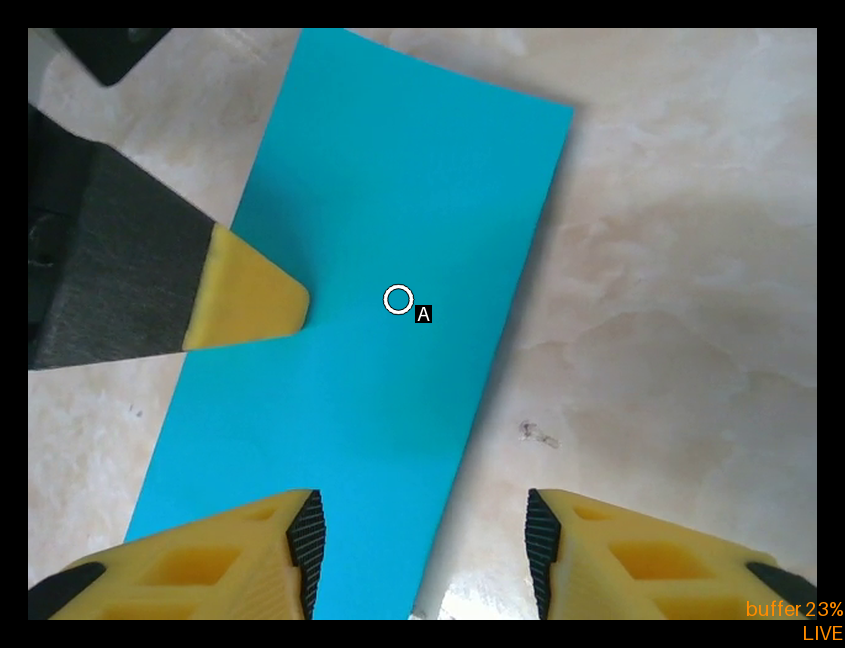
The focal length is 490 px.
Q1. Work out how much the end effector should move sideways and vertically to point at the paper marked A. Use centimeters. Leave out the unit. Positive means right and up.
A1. [-0.8, +1.1]

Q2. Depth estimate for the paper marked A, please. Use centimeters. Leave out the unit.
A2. 16.1

